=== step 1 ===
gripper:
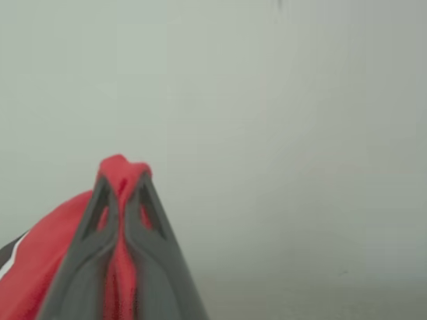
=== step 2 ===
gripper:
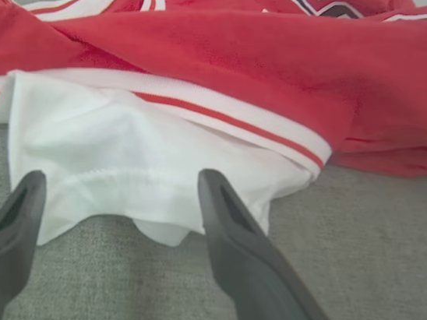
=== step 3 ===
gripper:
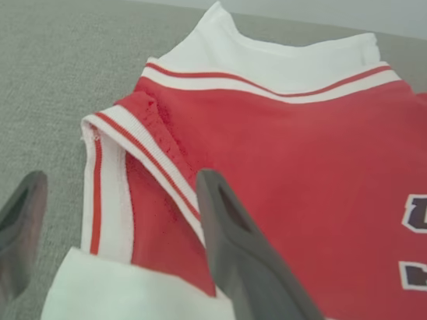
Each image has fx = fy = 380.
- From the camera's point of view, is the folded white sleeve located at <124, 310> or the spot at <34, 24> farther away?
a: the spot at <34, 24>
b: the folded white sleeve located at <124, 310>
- a
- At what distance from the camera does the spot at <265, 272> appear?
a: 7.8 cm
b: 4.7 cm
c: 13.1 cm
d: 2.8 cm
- a
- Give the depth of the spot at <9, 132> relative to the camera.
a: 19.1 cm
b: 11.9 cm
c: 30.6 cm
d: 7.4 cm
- a
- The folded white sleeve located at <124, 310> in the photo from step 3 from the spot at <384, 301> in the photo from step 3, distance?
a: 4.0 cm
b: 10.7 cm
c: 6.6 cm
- b
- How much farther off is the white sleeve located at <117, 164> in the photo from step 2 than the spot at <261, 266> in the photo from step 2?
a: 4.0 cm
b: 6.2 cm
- b
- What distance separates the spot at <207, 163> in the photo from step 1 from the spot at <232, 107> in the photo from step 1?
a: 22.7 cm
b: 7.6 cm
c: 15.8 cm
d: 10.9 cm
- b
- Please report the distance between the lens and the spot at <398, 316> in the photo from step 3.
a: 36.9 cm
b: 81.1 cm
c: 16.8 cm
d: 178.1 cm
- c
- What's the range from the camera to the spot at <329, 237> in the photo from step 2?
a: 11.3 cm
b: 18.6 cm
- b
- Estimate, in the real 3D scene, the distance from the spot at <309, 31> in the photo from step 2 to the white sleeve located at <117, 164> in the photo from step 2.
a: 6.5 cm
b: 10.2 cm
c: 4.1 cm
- b
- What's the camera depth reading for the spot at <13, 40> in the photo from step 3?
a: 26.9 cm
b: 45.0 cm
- a
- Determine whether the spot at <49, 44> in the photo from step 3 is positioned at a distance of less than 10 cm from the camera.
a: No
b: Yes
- a
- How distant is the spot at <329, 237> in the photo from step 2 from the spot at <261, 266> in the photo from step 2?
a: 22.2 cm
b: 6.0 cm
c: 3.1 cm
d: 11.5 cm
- d
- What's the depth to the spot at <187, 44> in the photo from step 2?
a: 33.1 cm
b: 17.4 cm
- b
